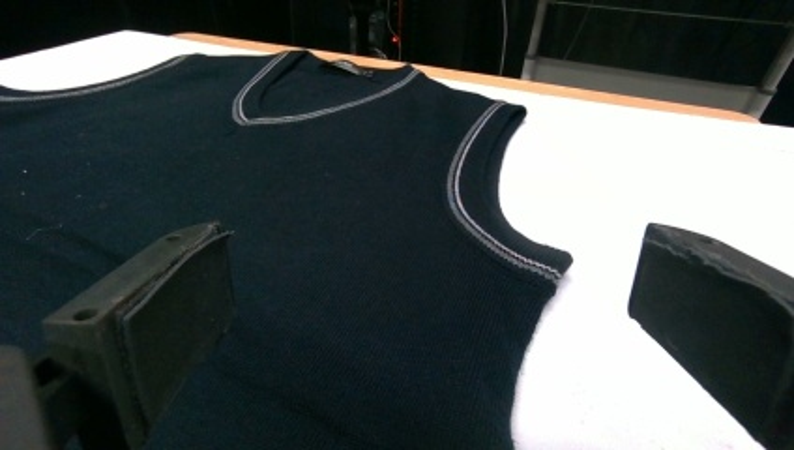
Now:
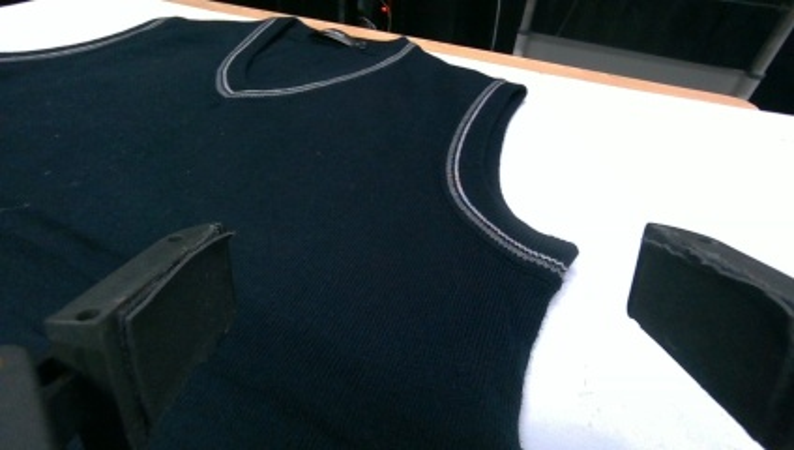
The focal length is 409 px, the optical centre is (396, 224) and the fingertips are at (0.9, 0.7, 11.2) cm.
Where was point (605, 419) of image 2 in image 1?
[599, 416]
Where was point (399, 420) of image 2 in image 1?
[397, 415]
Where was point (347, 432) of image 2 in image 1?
[348, 426]
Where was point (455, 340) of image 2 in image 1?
[451, 342]
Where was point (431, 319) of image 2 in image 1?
[429, 323]
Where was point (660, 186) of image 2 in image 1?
[658, 195]
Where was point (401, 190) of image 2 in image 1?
[404, 205]
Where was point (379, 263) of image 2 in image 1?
[381, 272]
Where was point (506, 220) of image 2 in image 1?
[503, 231]
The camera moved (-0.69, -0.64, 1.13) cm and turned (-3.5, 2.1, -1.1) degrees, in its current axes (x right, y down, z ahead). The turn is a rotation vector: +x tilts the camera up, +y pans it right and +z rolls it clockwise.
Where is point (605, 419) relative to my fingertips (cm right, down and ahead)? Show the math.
Same point in image 1: (599, 416)
Lens distortion: small
Corrected for the turn = (599, 416) rotated by (3.5, -2.1, 1.1) degrees = (572, 387)
Parallax in x = 572 - 605 = -33 px
Pixels from centre = 572 - 396 = 176 px
Depth = (focal length · move right - pixels from centre · move ahead) / parallax = (409 · (-0.69) - 176 · 1.13) / (-33) = (-282.21 - 198.88) / (-33) = -481.09 / (-33) = 14.6 cm
Right of the camera = (x - centre x) · depth / focal length = (605 - 396) · 14.6 / 409 = 7.5 cm
Down from the camera = (y - centre y) · depth / focal length = (419 - 224) · 14.6 / 409 = 7.0 cm
From the fingertips = (right, down, depth) - fingertips = (7.5, 7.0, 14.6) - (0.9, 0.7, 11.2) = (6.6, 6.3, 3.4) cm
Between the fingers? no
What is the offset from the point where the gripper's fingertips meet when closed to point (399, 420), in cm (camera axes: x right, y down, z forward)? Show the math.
Same point in image 1: (397, 415)
Lens distortion: small
Corrected for the turn = (397, 415) rotated by (3.5, -2.1, 1.1) degrees = (379, 385)
Parallax in y = 385 - 420 = -35 px
Pixels from centre = 385 - 224 = 161 px
Depth = (focal length · move down - pixels from centre · move ahead) / parallax = (409 · (-0.64) - 161 · 1.13) / (-35) = (-261.76 - 181.93) / (-35) = -443.69 / (-35) = 12.7 cm
Right of the camera = (x - centre x) · depth / focal length = (399 - 396) · 12.7 / 409 = 0.1 cm
Down from the camera = (y - centre y) · depth / focal length = (420 - 224) · 12.7 / 409 = 6.1 cm
From the fingertips = (right, down, depth) - fingertips = (0.1, 6.1, 12.7) - (0.9, 0.7, 11.2) = (-0.8, 5.4, 1.5) cm
Between the fingers? no
